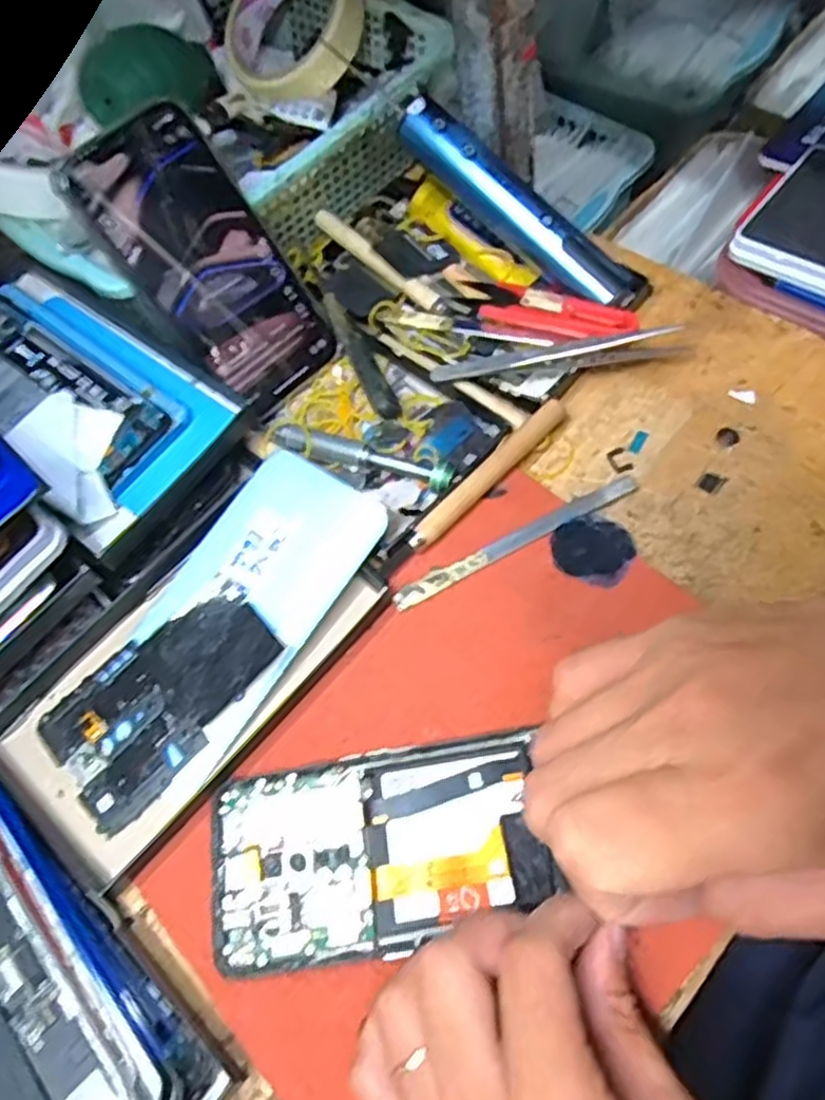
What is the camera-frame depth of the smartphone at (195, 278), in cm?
39.9
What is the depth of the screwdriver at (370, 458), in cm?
39.1
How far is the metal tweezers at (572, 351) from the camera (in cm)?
40.5
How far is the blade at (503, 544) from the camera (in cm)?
36.7
